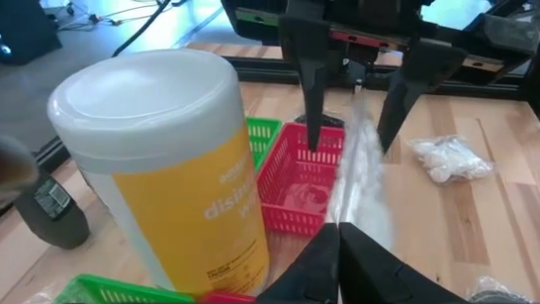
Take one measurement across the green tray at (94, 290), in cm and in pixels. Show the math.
Real size: about 10.7 cm
Edges: (64, 288), (190, 297)
Apparent size = sqrt((190 - 64)^2 + (297 - 288)^2) = 126 px
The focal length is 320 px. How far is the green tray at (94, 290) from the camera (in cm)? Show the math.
Depth = focal length * real size / apparent size = 320 * 10.7 / 126 = 27.2 cm
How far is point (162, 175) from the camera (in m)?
0.178
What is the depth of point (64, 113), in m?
0.165
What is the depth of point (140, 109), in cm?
16.7
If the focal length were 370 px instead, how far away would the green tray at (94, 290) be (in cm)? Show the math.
Depth = focal length * real size / apparent size = 370 * 10.7 / 126 = 31.4 cm
